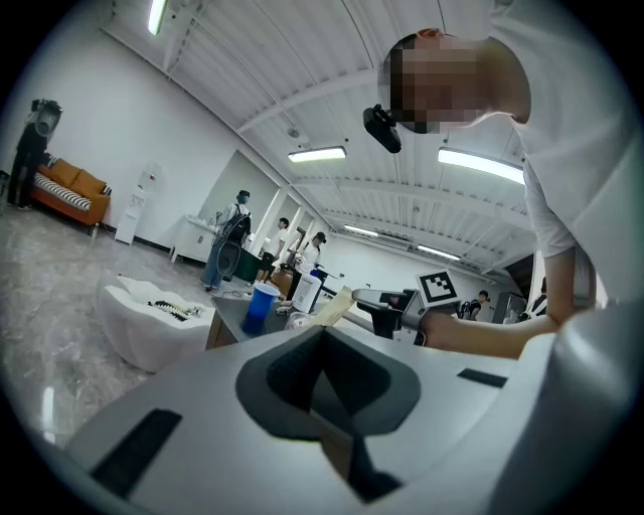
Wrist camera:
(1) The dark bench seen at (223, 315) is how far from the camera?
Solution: 0.30 m.
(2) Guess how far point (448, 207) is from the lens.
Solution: 2.32 m.
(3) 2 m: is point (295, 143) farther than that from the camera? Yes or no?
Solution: Yes.
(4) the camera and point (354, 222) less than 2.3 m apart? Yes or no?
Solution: No.
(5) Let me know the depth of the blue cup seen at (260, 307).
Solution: 0.37 m.
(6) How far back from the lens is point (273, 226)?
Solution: 4.12 m.
